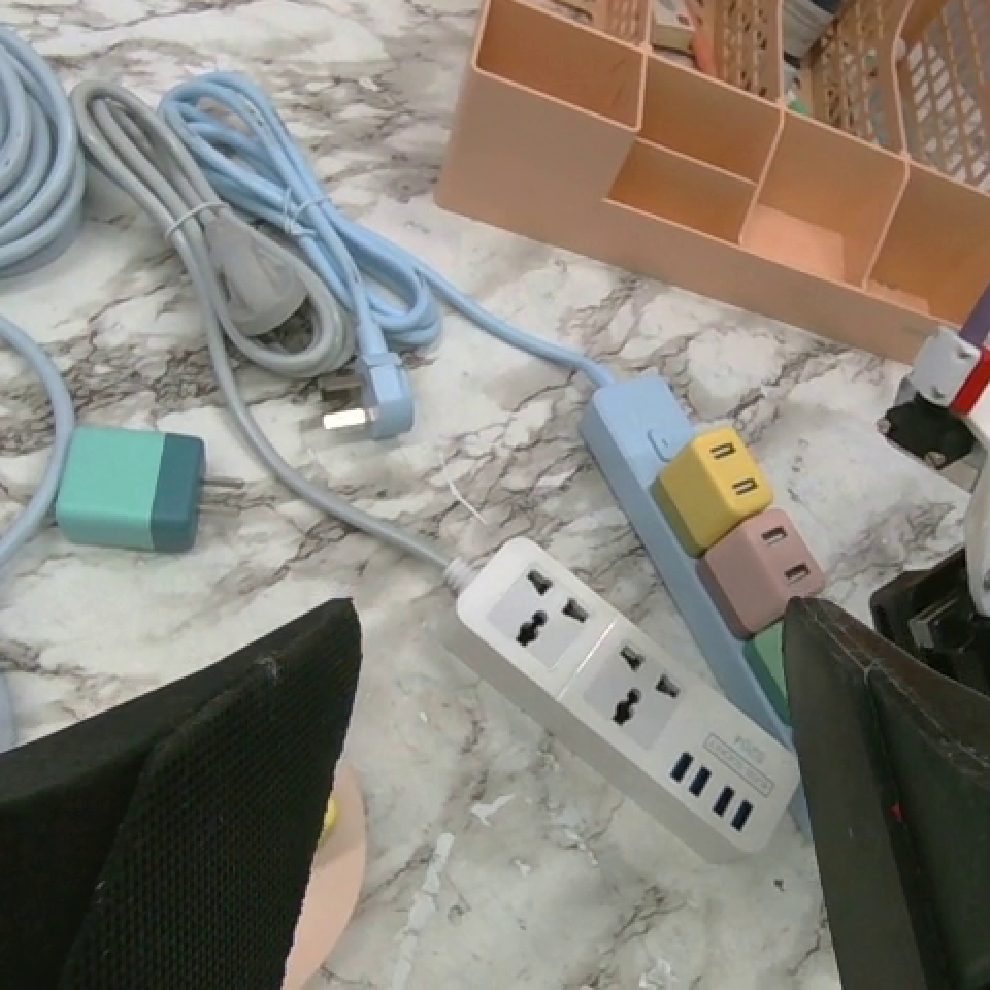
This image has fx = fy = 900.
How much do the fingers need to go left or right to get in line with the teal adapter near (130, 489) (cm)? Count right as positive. -16.9
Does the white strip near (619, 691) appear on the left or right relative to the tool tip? right
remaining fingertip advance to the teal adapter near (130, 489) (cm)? 13.4
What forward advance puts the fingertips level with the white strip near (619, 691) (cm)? 9.2
